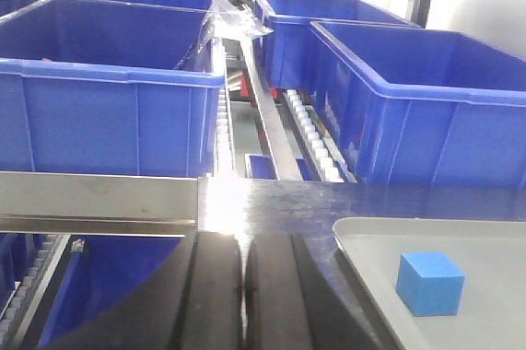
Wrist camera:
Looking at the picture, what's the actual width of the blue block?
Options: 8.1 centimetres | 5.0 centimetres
5.0 centimetres
